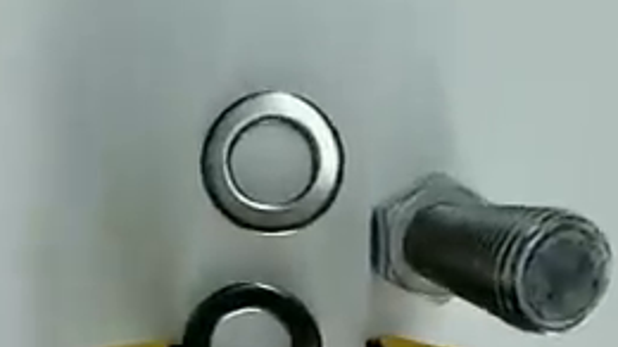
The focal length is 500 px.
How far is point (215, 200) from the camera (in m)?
0.13
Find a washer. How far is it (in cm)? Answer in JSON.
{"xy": [286, 215], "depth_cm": 13.0}
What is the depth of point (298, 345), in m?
0.12
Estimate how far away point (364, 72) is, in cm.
13.5
